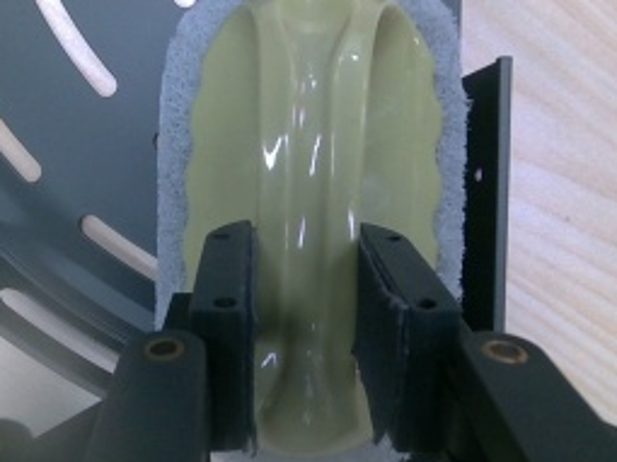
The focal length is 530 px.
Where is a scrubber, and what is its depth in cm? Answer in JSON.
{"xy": [310, 148], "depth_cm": 9.3}
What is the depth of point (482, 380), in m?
0.065
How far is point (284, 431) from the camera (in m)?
0.097
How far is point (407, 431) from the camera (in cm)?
7.9
